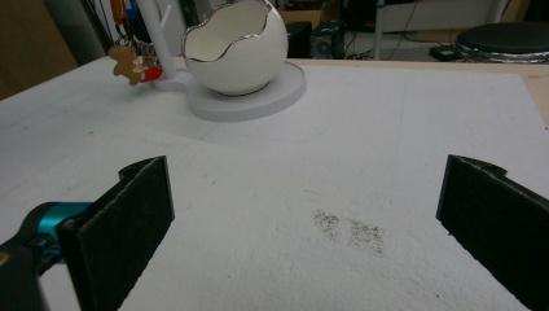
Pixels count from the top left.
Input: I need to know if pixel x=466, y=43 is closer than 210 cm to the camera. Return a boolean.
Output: true
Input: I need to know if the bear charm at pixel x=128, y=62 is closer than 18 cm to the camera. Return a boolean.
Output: false
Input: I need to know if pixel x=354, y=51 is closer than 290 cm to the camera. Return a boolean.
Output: true
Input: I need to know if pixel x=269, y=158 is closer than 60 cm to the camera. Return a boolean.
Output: true
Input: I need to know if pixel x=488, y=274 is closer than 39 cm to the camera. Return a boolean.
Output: true
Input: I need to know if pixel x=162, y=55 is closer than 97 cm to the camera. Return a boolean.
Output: true
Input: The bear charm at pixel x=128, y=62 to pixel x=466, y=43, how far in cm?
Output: 104.7
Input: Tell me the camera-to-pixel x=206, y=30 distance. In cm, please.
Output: 38.6
